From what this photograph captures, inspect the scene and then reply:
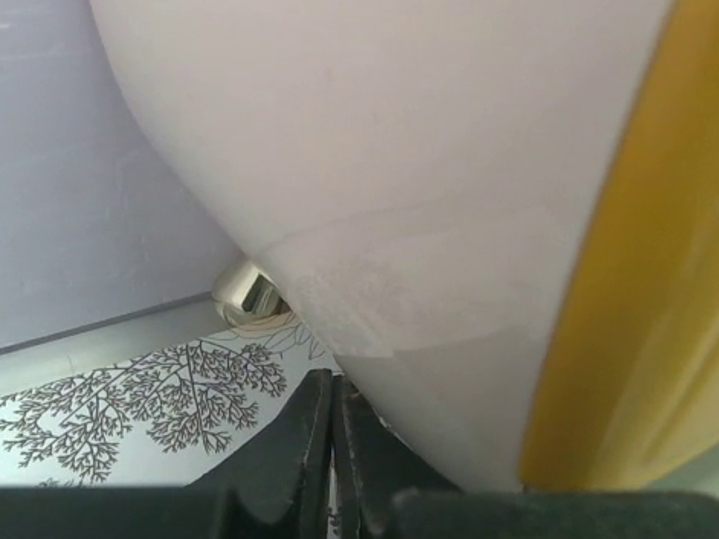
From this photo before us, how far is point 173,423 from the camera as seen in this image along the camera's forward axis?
0.543ft

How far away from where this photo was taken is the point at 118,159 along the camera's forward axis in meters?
0.181

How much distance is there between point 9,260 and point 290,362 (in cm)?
9.1

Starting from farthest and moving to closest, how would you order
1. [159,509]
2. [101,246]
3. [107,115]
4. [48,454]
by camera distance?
[101,246] > [107,115] > [48,454] > [159,509]

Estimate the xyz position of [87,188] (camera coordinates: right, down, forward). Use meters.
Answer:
(-0.083, -0.025, 0.181)

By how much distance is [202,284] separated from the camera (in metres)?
0.223

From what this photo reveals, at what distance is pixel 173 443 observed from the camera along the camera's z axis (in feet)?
0.527

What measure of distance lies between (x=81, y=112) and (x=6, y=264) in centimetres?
5.3

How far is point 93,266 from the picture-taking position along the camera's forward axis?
195 mm

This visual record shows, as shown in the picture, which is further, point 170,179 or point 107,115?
point 170,179

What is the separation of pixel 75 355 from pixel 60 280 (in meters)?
0.026

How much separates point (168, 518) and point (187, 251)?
18.9 centimetres

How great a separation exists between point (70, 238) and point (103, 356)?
1.52 inches

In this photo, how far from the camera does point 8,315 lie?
0.607ft

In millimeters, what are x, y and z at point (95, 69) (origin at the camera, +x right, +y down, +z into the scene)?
(-72, -54, 163)

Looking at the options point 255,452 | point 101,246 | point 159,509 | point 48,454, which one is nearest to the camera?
point 159,509

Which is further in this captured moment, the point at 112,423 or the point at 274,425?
the point at 112,423

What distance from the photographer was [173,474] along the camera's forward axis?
15.3cm

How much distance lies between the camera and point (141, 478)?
15.1 cm

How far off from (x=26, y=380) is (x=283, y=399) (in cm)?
7.6

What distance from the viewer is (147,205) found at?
195 millimetres

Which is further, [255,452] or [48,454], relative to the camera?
[48,454]

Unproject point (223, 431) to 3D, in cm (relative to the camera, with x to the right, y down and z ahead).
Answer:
(-3.9, 4.6, 16.6)
